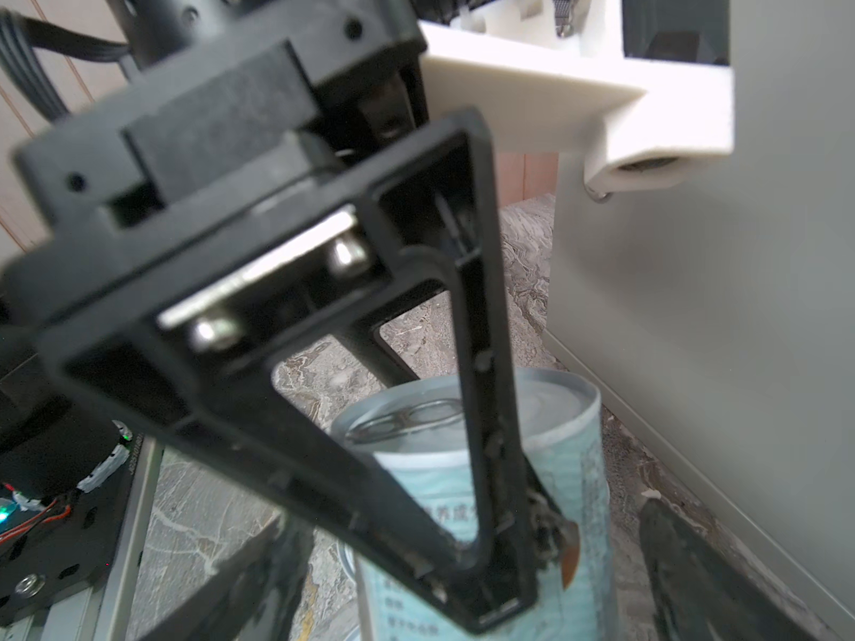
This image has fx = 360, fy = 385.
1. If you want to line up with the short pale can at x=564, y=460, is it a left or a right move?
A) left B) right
B)
